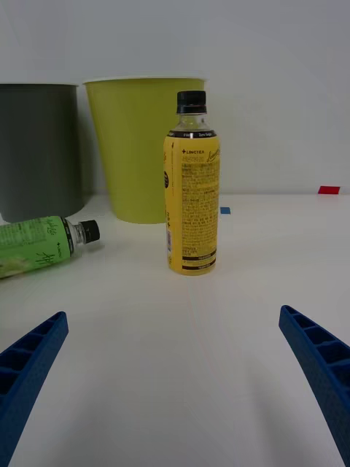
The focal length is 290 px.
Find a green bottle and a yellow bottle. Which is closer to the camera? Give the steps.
Green bottle: at (39, 244), depth ≈ 35.0 cm
Yellow bottle: at (192, 196), depth ≈ 31.0 cm
Compare the depths: 31.0 < 35.0
Closer: yellow bottle
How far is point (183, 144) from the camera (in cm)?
29.0
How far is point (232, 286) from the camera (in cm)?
33.7
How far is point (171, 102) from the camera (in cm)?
41.5
